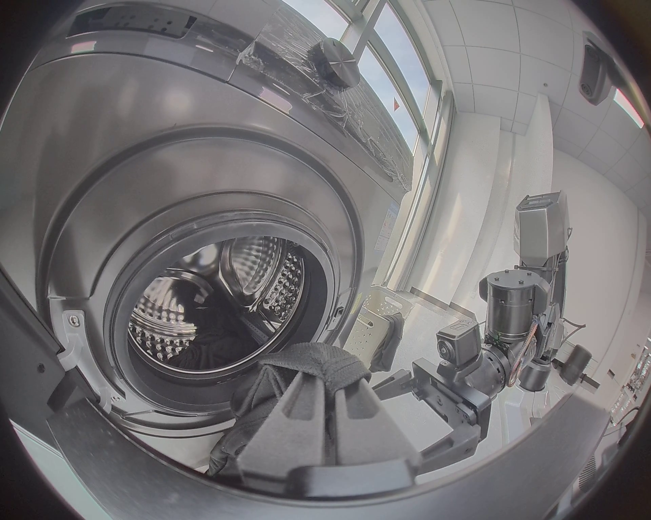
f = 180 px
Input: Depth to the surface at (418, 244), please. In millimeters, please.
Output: 2033 mm.
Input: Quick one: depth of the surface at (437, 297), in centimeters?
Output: 209.8 cm.
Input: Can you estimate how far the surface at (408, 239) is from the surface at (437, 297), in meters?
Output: 0.931 m.
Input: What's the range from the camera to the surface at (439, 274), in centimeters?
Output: 203.8 cm.
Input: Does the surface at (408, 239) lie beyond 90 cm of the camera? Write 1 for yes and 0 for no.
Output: 1
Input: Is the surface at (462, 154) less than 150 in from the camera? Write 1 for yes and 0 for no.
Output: 1
